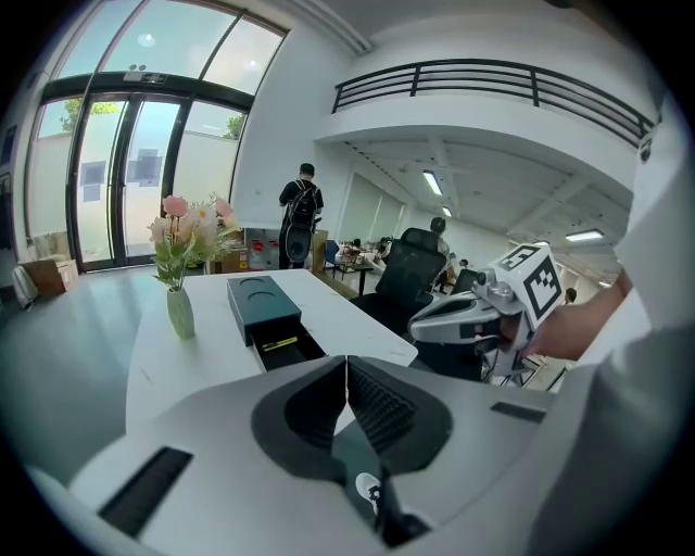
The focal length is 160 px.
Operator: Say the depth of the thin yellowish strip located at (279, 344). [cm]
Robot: 36.3cm
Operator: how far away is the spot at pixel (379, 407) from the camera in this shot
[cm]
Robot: 6.8cm
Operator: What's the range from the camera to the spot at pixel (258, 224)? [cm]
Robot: 239.7cm
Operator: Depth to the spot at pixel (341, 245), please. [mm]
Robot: 4184mm
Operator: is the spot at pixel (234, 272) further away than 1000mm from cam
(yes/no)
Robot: Yes
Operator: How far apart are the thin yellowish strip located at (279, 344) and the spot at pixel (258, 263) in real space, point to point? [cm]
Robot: 196.6cm
